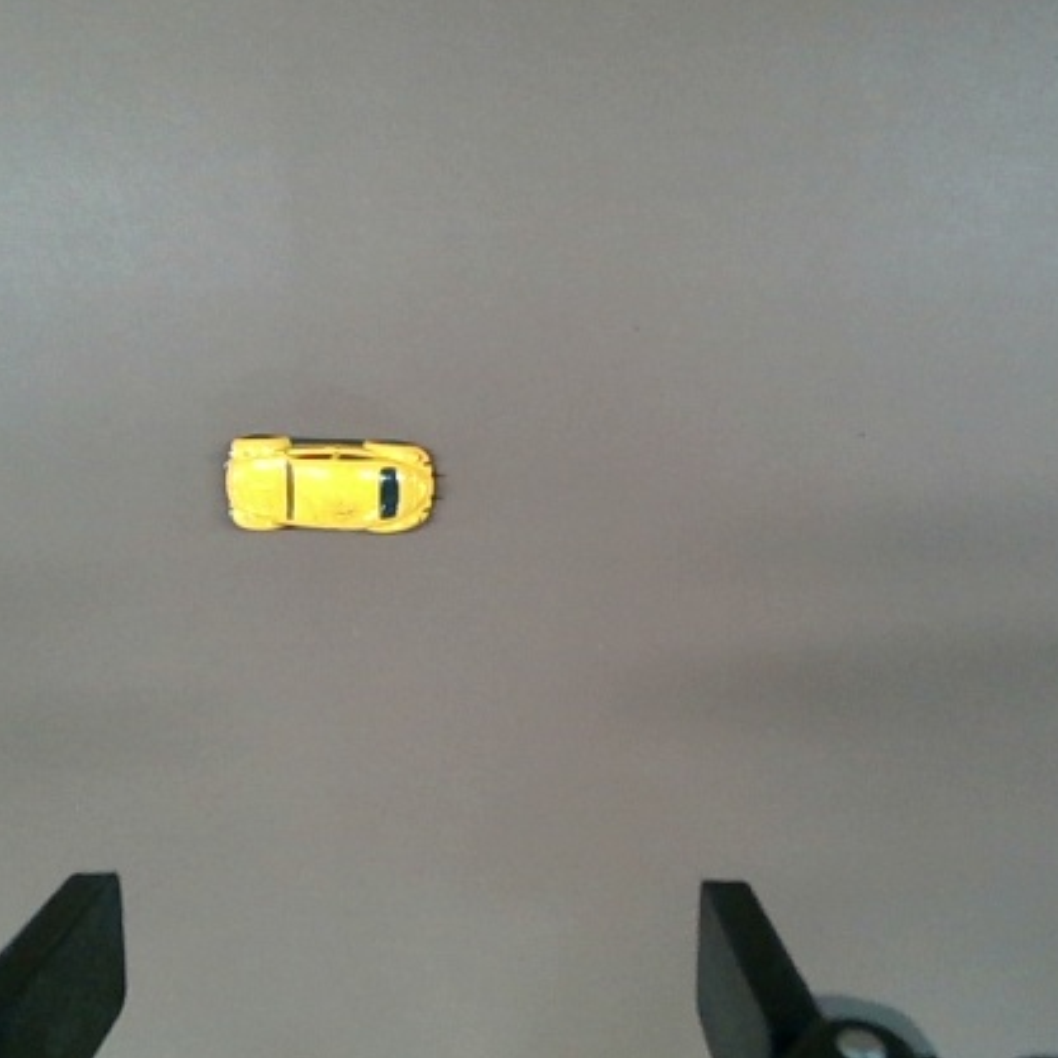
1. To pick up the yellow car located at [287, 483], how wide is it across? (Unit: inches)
I'd put it at 1.8 in.
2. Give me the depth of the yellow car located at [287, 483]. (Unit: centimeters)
The camera is 48.7 cm from the yellow car located at [287, 483].
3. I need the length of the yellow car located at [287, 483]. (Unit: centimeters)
My estimate is 10.3 cm.
